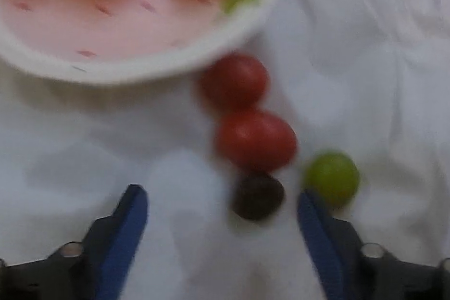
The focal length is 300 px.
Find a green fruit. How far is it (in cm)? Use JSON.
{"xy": [331, 177], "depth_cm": 14.0}
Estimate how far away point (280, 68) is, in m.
0.172
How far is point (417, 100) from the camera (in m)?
0.186
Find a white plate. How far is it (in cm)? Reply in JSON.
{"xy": [143, 58], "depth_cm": 13.2}
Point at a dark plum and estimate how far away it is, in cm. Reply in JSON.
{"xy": [256, 196], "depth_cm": 13.8}
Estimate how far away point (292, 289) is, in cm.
13.2
